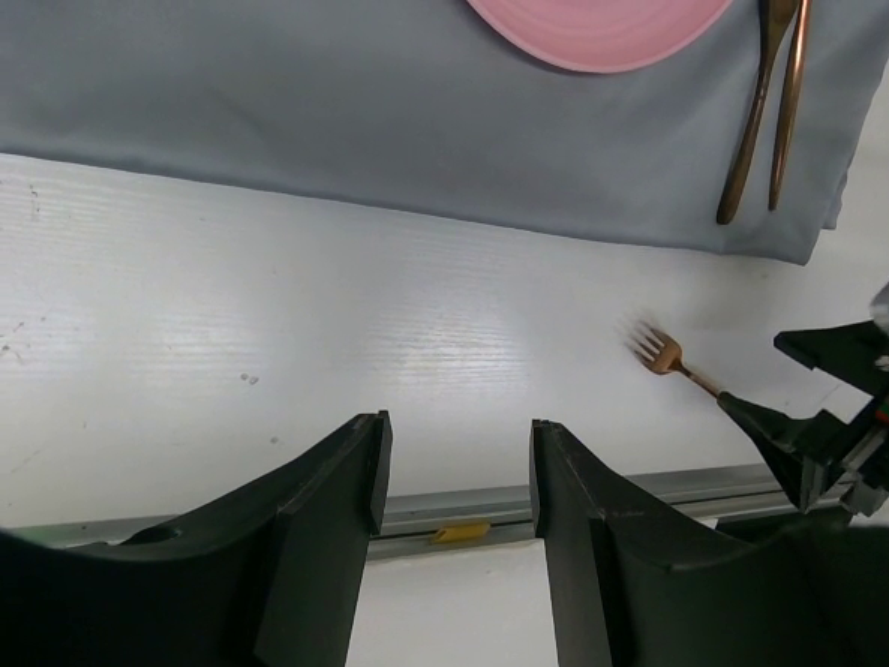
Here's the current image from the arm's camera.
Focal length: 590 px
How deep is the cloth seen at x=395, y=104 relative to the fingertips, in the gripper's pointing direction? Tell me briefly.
179 mm more.
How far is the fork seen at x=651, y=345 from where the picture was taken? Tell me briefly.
407 mm or so.
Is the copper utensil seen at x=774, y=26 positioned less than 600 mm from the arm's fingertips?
yep
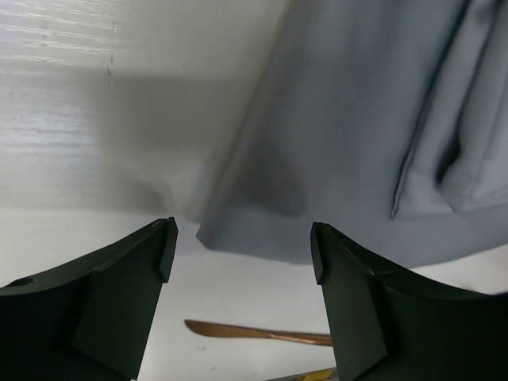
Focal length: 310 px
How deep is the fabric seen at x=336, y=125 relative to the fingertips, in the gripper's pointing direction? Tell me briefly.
31 mm more.
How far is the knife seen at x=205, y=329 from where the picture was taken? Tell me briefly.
228 mm or so.
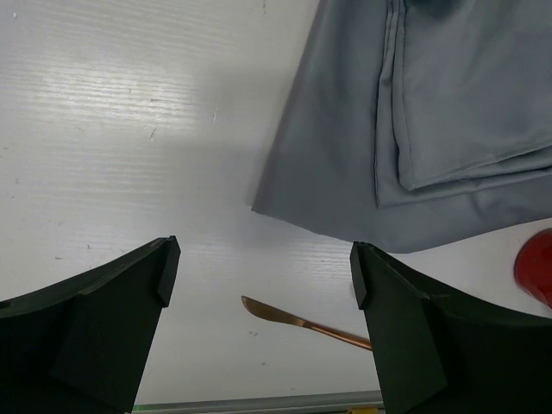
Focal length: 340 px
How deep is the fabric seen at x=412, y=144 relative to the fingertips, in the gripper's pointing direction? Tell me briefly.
154 mm more.
